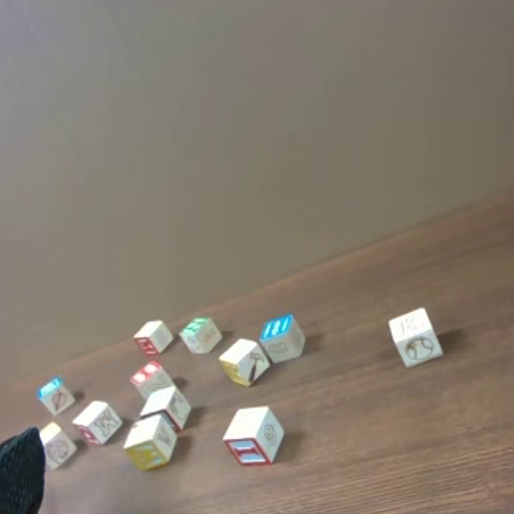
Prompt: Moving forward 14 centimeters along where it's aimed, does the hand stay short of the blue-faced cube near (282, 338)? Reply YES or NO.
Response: YES.

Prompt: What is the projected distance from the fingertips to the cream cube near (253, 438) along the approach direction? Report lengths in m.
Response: Around 0.211 meters to go.

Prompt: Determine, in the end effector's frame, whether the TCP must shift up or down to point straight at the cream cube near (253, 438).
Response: In the tool frame, pointing straight at the cream cube near (253, 438) requires the gripper to move down.

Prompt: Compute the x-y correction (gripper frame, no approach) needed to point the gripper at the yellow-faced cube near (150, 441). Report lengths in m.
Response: Shift 0.119 meters to the left and 0.231 meters down.

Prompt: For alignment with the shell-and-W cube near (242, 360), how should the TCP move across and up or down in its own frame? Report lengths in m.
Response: To line the gripper up with the shell-and-W cube near (242, 360) in its own frame, it should move 0.048 meters to the left and 0.197 meters down.

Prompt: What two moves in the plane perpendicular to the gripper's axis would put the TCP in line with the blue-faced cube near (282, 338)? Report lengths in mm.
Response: The alignment correction needed for the blue-faced cube near (282, 338) in the tool frame is 12 millimeters to the left and 180 millimeters down.

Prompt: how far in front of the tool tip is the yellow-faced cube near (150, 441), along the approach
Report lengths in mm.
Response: Approximately 255 millimeters.

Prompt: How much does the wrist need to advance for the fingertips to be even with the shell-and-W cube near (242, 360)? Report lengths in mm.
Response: Roughly 323 millimeters ahead of the tips.

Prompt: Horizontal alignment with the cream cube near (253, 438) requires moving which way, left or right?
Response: I'm going with left.

